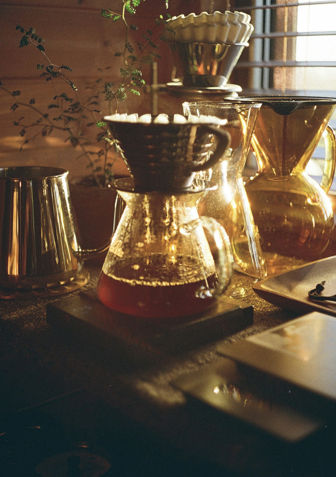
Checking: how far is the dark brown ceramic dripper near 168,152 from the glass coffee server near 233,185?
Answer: ~194 millimetres
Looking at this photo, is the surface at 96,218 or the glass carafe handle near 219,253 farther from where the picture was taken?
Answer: The surface at 96,218
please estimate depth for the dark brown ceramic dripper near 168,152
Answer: ~724 millimetres
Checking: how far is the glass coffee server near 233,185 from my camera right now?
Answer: ~902 millimetres
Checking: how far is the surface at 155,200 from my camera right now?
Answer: ~772 millimetres
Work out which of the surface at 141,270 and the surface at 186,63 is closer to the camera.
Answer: The surface at 141,270
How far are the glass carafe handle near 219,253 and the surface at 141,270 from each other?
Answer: ~87 millimetres
